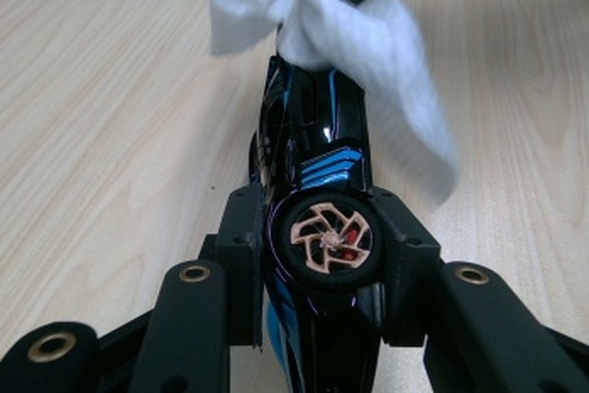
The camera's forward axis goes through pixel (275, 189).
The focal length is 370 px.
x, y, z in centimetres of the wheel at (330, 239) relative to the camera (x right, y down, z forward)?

(1.2, 1.1, 7.9)

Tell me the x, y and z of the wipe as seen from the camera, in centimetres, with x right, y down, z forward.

(2.2, -3.9, 9.5)

